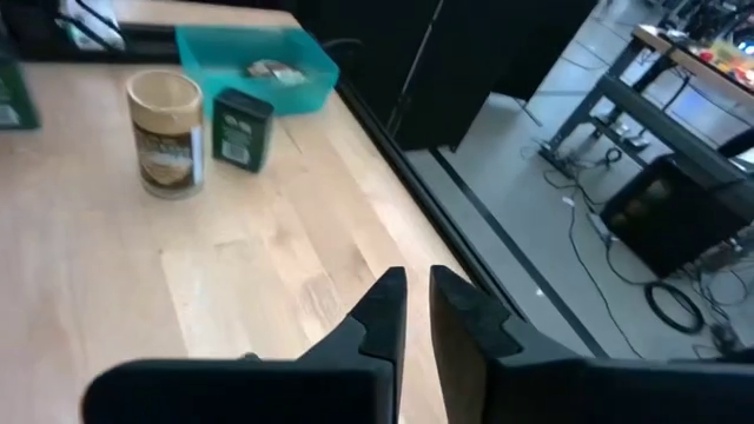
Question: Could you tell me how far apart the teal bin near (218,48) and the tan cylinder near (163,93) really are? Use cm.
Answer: 23 centimetres

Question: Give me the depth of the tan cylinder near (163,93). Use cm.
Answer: 34 centimetres

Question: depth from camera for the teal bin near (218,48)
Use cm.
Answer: 53 centimetres

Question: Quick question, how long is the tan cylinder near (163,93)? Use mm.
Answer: 119 millimetres

